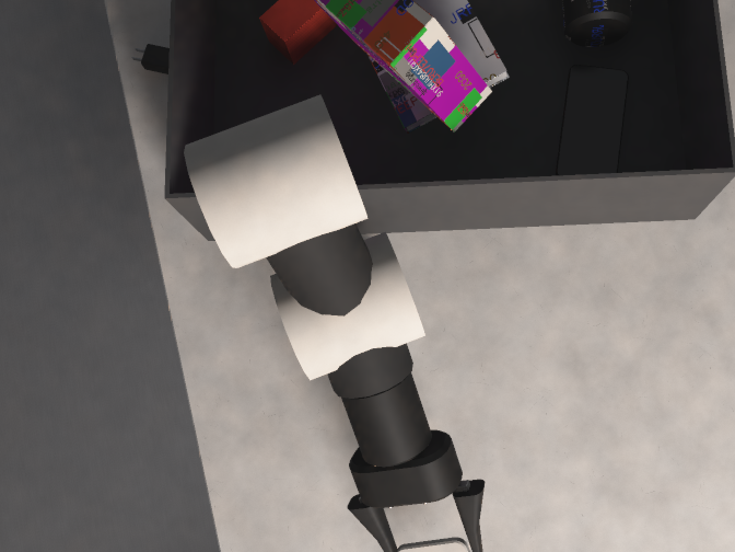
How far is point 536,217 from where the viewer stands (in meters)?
1.031

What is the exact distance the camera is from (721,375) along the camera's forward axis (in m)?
1.007

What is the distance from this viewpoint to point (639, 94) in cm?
109.1

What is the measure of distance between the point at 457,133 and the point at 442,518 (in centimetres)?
46.9

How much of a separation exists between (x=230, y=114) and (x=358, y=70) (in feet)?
0.570

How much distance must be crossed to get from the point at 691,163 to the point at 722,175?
14.5 cm

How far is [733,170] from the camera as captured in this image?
2.913ft

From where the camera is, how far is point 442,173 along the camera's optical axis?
3.584 feet

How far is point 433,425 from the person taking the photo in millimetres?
1027

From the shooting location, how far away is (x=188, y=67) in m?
1.033

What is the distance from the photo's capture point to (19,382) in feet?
6.016

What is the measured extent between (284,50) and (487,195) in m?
0.354

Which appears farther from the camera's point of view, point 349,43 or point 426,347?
point 349,43

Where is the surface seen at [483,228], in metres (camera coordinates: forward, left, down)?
(1.072, -0.143, -0.058)

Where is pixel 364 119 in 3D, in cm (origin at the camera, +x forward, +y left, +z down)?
(111.8, 0.3, -19.8)
